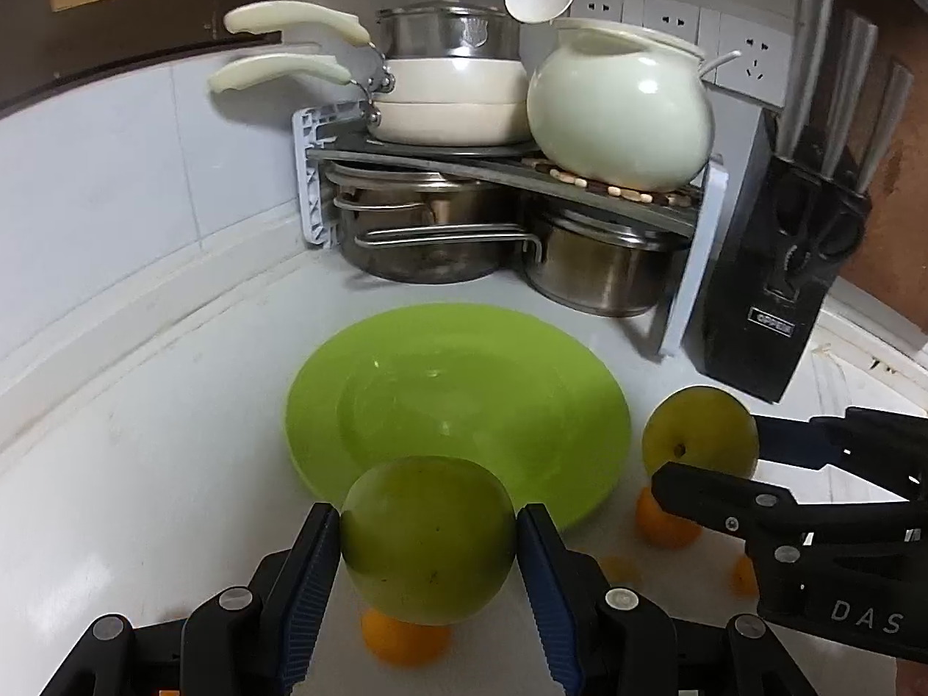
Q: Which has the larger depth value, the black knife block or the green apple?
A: the black knife block
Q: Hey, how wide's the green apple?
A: 4.3 cm
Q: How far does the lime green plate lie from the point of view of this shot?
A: 29.9 cm
